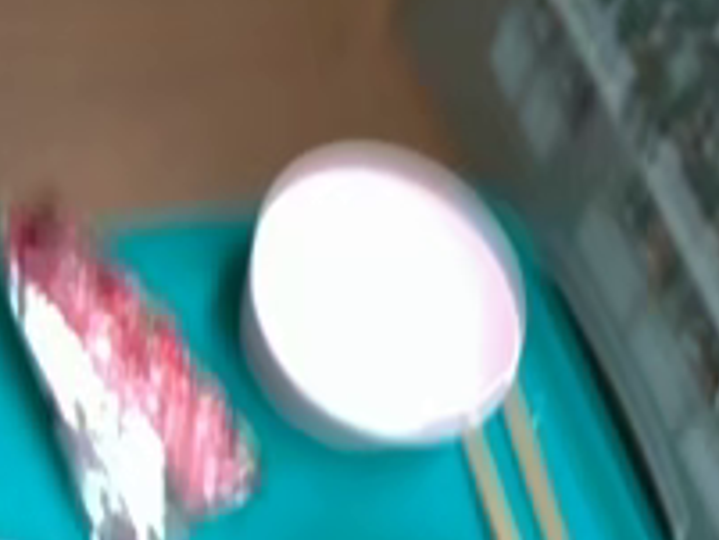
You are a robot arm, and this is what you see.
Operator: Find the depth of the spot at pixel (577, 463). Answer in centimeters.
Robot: 52.5
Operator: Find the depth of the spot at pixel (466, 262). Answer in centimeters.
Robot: 49.8
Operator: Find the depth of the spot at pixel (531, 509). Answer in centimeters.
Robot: 50.4
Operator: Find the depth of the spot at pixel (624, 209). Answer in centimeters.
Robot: 50.6
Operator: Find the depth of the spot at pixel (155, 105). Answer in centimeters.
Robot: 52.1
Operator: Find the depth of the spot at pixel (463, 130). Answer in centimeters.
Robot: 57.6
